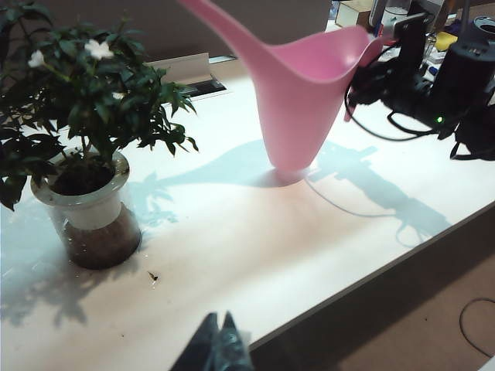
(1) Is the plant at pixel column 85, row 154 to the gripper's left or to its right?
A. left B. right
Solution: A
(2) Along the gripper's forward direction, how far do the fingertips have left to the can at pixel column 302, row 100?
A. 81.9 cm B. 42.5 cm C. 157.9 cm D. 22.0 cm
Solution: B
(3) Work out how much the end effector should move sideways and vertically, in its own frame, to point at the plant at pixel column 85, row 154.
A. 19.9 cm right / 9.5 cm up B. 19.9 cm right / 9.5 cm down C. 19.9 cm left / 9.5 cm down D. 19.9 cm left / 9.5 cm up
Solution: C
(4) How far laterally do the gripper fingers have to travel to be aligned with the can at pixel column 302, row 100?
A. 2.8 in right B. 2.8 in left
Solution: A
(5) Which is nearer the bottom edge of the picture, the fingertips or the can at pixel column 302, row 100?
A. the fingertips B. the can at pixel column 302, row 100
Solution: A
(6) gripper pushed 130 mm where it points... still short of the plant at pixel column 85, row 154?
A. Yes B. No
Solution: A
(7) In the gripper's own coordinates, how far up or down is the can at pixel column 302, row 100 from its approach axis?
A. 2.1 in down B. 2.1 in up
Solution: A
